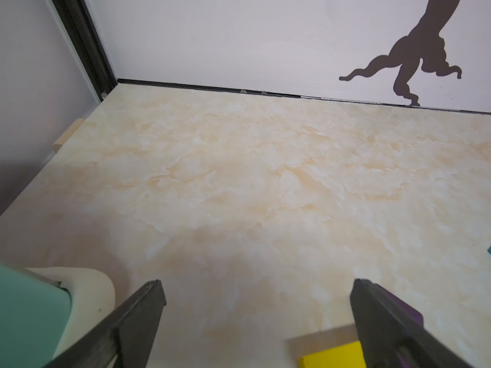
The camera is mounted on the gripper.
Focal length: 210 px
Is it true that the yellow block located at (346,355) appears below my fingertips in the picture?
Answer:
Yes
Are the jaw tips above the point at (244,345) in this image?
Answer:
Yes
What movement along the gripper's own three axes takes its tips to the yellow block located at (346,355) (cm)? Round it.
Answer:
Right by 6 cm / down by 8 cm / forward by 1 cm
